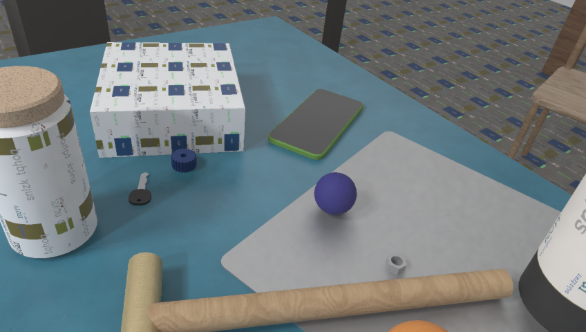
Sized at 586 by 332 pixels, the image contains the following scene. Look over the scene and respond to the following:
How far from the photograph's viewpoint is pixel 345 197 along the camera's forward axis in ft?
1.432

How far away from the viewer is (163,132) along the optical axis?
496mm

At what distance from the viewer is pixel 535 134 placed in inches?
83.95

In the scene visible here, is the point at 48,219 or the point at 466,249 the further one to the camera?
the point at 466,249

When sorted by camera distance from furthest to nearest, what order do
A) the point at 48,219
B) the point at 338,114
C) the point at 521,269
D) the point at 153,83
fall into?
the point at 338,114, the point at 153,83, the point at 521,269, the point at 48,219

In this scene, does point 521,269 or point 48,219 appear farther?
point 521,269

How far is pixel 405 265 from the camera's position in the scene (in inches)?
16.05

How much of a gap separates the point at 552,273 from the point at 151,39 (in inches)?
26.08

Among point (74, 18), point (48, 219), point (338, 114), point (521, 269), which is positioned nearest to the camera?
point (48, 219)

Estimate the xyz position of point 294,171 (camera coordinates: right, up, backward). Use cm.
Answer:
(0.1, -0.7, -51.5)

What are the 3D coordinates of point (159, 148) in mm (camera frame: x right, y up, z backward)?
(-150, 20, -508)

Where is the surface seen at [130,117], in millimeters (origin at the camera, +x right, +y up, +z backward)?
(-171, 50, -477)

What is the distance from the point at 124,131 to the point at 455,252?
0.360 meters

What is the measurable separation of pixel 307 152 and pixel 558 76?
68.37 inches

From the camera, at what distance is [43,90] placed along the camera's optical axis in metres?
0.321

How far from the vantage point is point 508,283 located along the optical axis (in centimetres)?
38.4

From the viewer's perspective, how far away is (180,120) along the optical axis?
491mm

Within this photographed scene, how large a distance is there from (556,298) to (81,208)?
395mm

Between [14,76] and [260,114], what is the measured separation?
316 millimetres

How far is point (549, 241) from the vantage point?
0.373 meters

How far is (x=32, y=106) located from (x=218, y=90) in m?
0.237

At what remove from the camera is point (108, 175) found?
1.573ft

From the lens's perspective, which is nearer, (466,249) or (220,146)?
(466,249)
